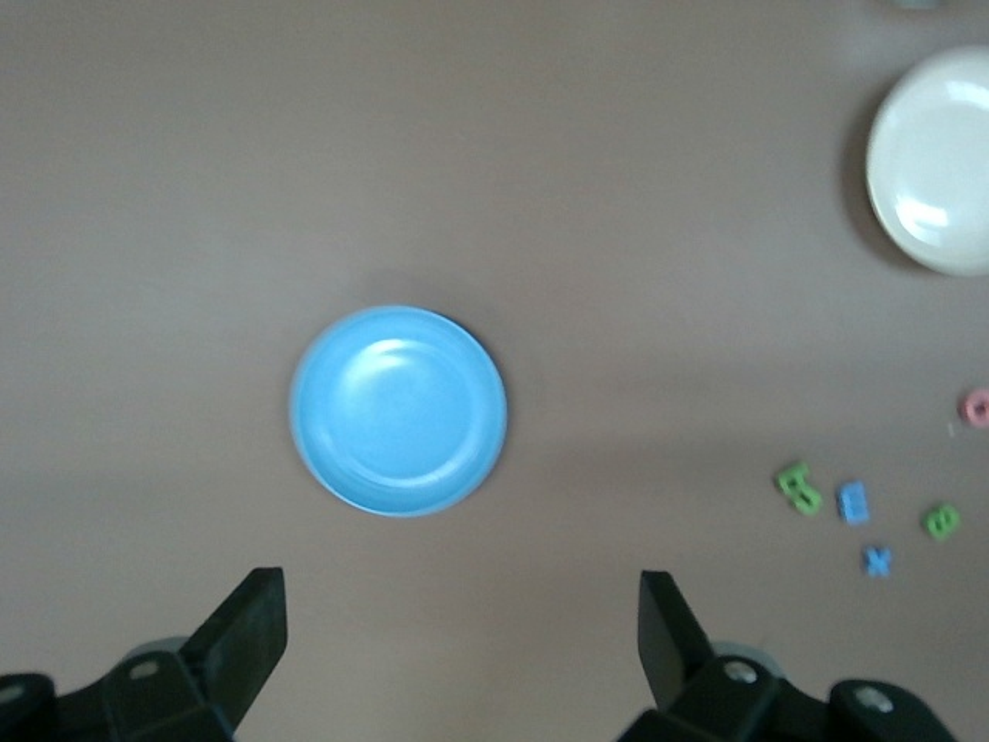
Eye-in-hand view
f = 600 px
**gripper pushed 0.92 m where it points... still short of the blue plate at (396, 408)? Answer yes or no.**
no

**Could you work out how far sideways the hand needs to shift to line up with the blue plate at (396, 408)? Roughly is fine. Tell me briefly.**
Should be 0.09 m to the left.

